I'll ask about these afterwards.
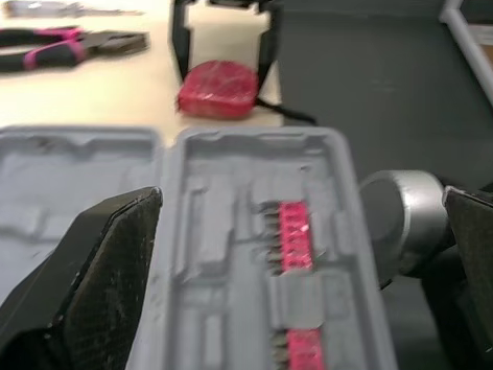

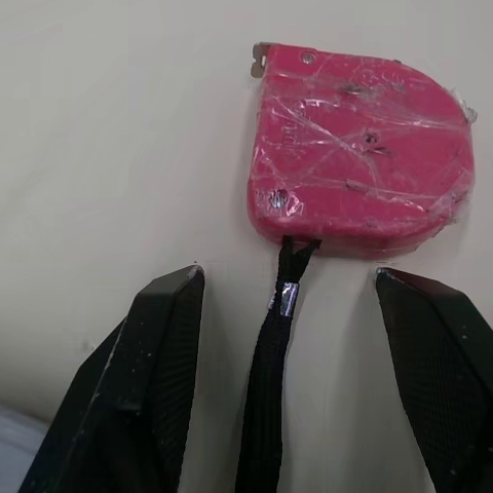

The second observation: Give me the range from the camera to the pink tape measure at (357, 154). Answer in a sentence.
It's about 11 cm away.
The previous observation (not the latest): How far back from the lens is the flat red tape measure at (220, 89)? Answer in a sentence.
The flat red tape measure at (220, 89) sits about 32 cm away.
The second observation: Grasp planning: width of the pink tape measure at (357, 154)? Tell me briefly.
6 cm wide.
